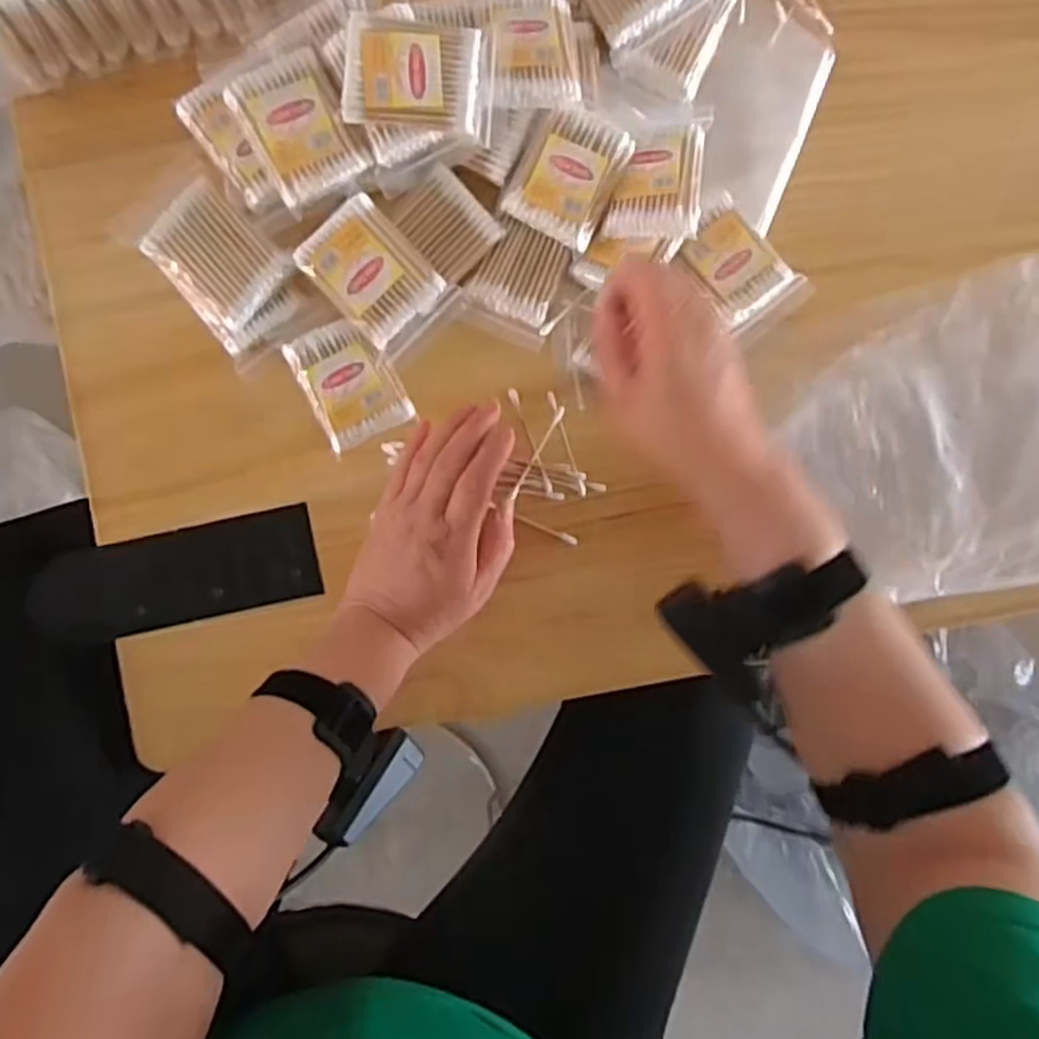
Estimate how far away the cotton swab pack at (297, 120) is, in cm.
45.0
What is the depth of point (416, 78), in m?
0.430
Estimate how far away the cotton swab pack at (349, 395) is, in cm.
49.4
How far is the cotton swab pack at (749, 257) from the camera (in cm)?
50.5
